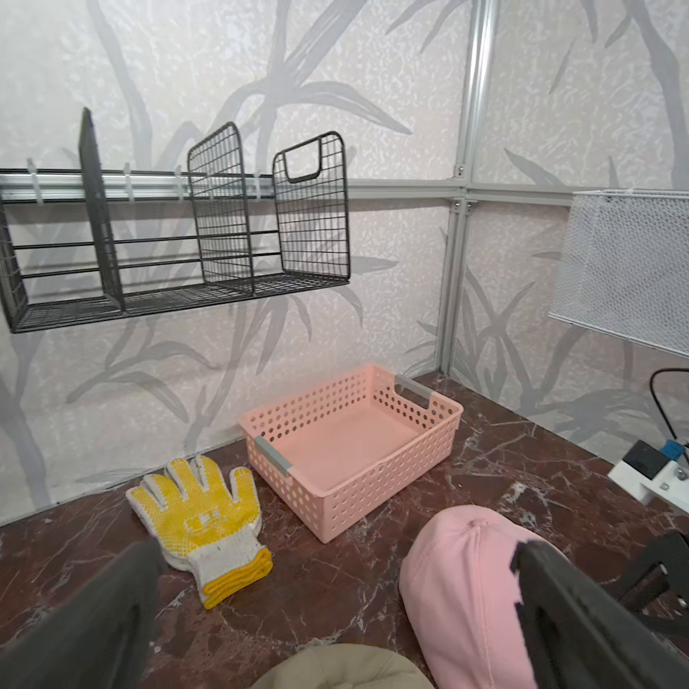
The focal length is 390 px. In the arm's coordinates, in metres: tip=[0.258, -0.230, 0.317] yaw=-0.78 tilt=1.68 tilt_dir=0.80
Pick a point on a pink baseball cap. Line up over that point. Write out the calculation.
Pink baseball cap: pixel (459, 584)
Spot straight below the gripper: below the picture
Offset right in the picture ≈ 0.103 m
Offset up in the picture ≈ 0.156 m
Picture right, in the arm's axes = (cos(yaw), sin(yaw)) = (cos(-0.78), sin(-0.78)) = (0.711, -0.703)
Picture up, in the arm's axes = (-sin(yaw), cos(yaw)) = (0.703, 0.711)
Move = offset right × picture right + offset up × picture up = 0.103 × (0.711, -0.703) + 0.156 × (0.703, 0.711) = (0.183, 0.039) m
Target = tip + move = (0.258, -0.230) + (0.183, 0.039) = (0.441, -0.191) m
Length of the move = √(0.183² + 0.039²) = 0.187 m
Already lined up (within 0.02 m)? 0.187 ≥ 0.02, so no
